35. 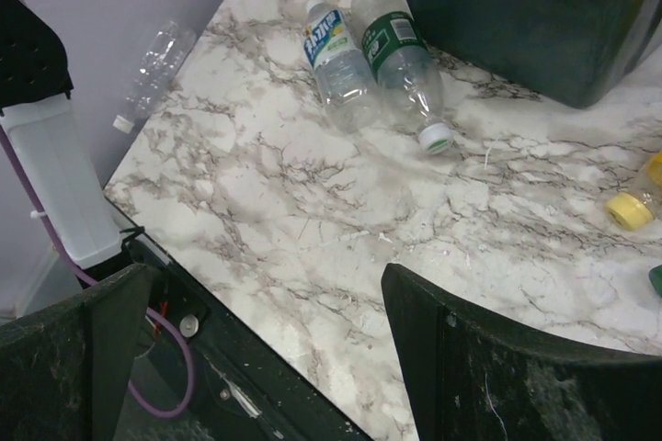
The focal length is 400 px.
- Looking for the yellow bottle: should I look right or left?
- Right
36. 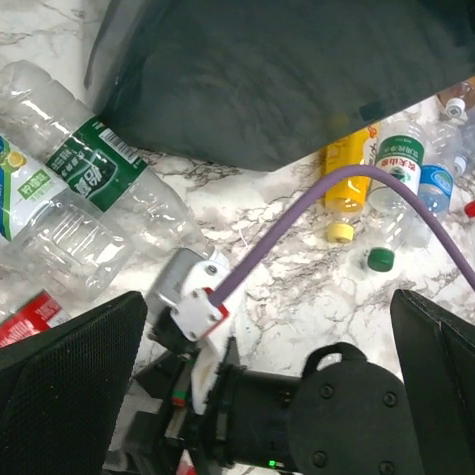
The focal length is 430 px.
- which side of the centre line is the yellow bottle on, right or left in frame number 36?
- Right
